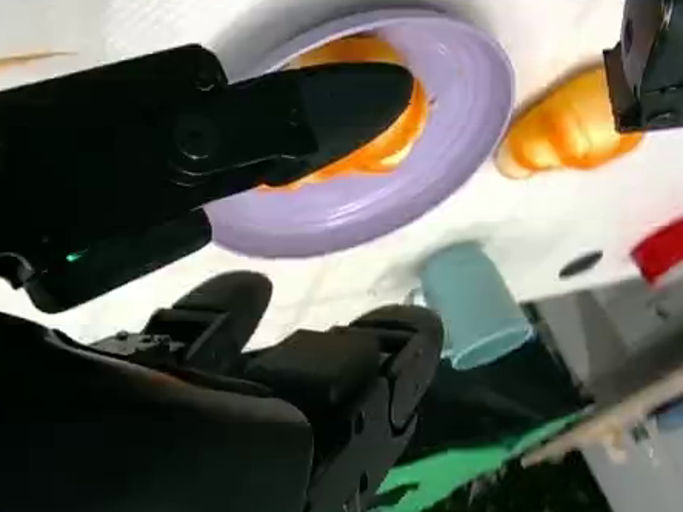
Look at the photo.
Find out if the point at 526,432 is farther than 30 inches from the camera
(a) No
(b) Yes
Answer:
b
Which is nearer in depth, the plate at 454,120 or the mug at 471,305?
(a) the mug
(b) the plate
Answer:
b
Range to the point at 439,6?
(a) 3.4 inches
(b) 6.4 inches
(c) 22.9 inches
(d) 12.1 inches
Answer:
d
